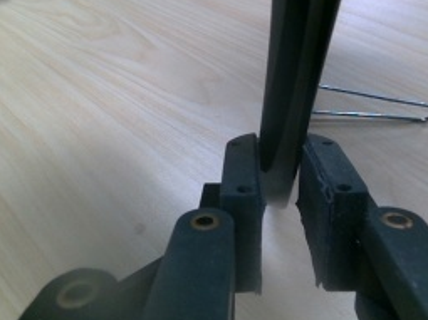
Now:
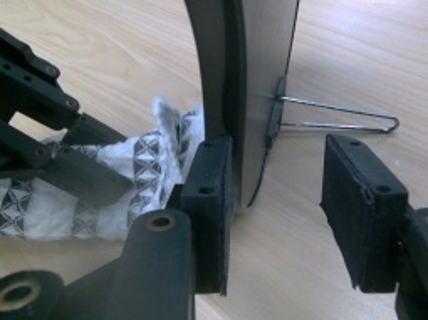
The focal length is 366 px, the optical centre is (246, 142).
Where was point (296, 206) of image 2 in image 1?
hidden
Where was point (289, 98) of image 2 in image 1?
[319, 85]
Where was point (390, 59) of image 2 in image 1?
[424, 47]
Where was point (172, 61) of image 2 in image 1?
[190, 44]
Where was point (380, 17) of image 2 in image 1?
[411, 3]
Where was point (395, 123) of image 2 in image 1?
out of view
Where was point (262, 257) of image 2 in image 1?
[294, 253]
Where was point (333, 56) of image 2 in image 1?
[362, 42]
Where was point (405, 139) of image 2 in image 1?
out of view
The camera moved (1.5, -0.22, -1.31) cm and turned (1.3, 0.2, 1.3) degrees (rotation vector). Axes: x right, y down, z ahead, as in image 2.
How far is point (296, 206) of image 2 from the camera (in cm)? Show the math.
In image 1: hidden, so can't triangulate
Estimated depth ≈ 19.9 cm
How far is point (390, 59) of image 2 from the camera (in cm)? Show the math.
In image 1: (424, 47)
Lens distortion: small
Without the rotation = (424, 47) rotated by (-1.3, -0.2, -1.3) degrees = (419, 52)
Shift in x = 419 - 390 = 29 px
Pixels from centre = 419 - 246 = 173 px
Depth = (focal length * move right - pixels from centre * move ahead) / shift = (366 * 1.5 - 173 * (-1.31)) / 29 = (549 - (-226.63)) / 29 = 775.63 / 29 = 26.7 cm
